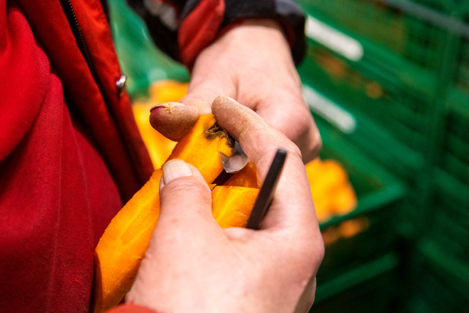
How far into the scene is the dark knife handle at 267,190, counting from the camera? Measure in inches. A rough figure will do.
I'd say 11 in.
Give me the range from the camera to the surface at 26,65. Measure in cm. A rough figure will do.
It's 29 cm away.
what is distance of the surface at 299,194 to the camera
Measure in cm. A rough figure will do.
Around 30 cm.
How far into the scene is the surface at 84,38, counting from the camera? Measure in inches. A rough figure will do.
Close to 13 in.
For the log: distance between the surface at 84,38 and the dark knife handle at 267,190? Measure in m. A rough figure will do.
~0.14 m
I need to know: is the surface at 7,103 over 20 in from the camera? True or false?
false
